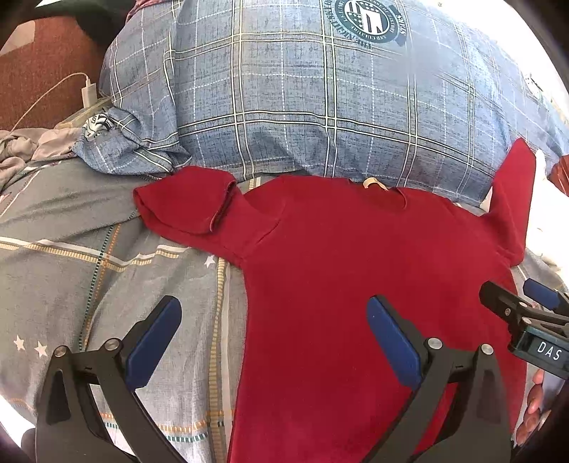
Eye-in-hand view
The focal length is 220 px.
Depth-wise, of the large blue plaid pillow at (320, 107) and the grey patterned bedsheet at (89, 249), the nearer is the grey patterned bedsheet.
Of the spot at (373, 106) and the small red shirt at (349, 271), the camera is farther from the spot at (373, 106).
The distance from the camera to the spot at (240, 405) is 121mm.
